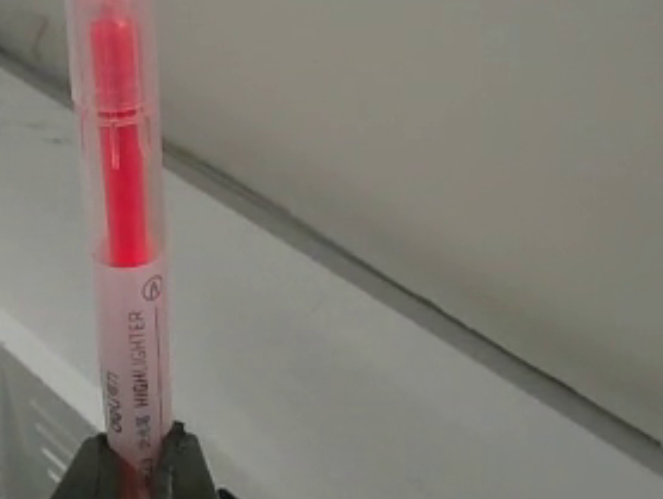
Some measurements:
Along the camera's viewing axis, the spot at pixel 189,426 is 17 in out.
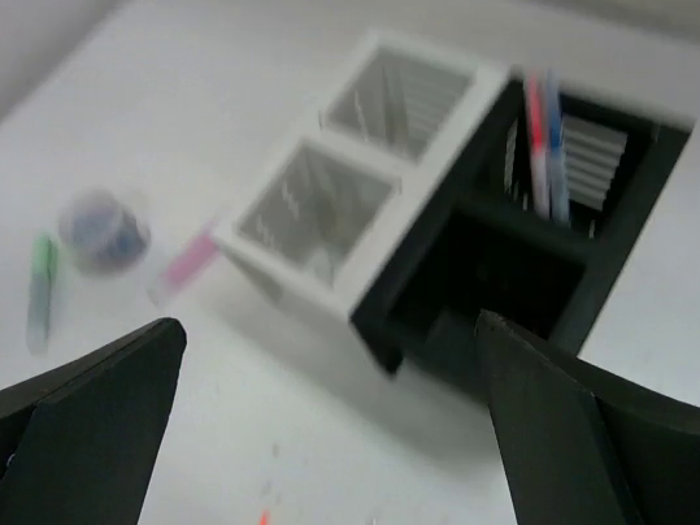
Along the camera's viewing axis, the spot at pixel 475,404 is 14 in out.
